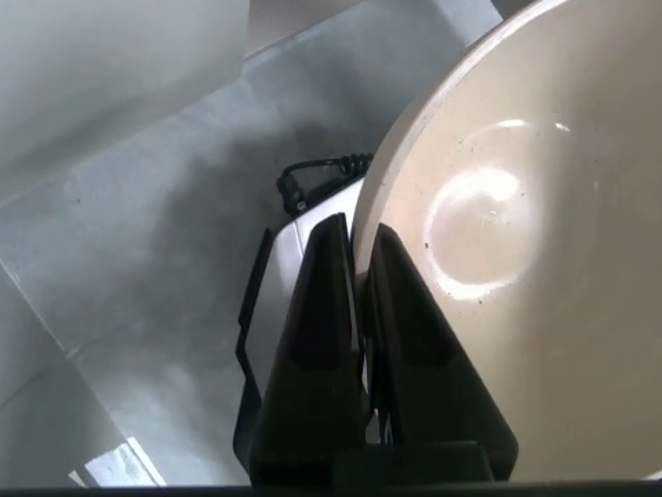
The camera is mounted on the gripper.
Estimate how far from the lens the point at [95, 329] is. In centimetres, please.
67.1 centimetres.

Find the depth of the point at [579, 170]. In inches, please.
6.3 inches.

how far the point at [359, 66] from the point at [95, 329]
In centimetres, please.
58.1 centimetres.

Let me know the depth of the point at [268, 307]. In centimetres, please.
51.5 centimetres.

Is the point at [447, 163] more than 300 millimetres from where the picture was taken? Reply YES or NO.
NO.

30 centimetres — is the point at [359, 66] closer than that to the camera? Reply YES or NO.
NO.

